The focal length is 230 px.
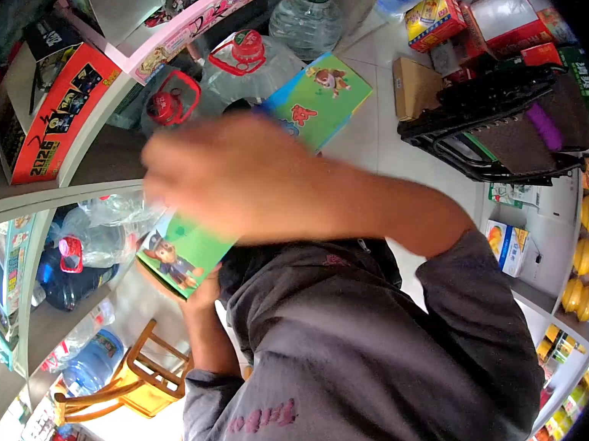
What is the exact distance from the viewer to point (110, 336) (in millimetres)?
889

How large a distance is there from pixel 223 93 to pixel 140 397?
4.136 feet

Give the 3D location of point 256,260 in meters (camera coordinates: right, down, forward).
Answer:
(-0.072, 0.076, 0.435)

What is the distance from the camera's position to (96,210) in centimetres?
44.9

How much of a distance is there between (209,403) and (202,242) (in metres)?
0.271

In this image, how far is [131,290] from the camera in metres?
0.927

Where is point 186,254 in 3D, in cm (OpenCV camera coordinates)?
(-9.9, 3.1, 19.9)

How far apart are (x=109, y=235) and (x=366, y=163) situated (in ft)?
3.612

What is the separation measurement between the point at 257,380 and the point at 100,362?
48.54 inches

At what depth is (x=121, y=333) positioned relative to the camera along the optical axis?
3.072 feet

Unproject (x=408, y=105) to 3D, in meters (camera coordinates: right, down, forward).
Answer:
(0.501, -0.499, 0.836)

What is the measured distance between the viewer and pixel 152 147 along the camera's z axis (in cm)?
13.8

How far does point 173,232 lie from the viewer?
193mm

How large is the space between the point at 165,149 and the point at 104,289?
1064 mm

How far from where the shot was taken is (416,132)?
850 mm

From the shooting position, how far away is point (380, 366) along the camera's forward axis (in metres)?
0.196

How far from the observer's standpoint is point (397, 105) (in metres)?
0.899
